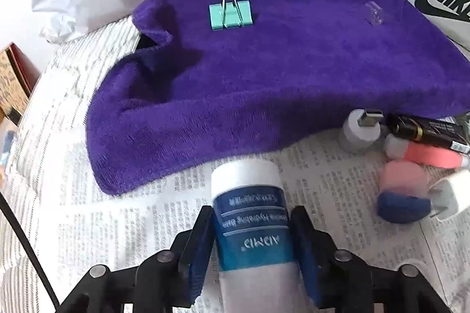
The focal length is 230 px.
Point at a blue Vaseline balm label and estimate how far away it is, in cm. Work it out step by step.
Position in the image: (252, 221)
Opposite edges: (215, 231), (288, 221)
Apparent size = sqrt((288 - 215)^2 + (231 - 221)^2) = 74 px
Physical size: about 3.1 cm
Depth = focal length * physical size / apparent size = 230 * 3.1 / 74 = 9.6 cm
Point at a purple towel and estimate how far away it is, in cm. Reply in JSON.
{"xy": [217, 79], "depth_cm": 17.0}
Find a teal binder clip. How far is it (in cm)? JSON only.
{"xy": [235, 13], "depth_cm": 20.3}
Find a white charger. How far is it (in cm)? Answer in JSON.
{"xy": [447, 204], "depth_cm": 11.2}
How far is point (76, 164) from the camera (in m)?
0.139
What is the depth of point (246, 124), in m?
0.127
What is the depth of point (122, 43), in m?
0.219
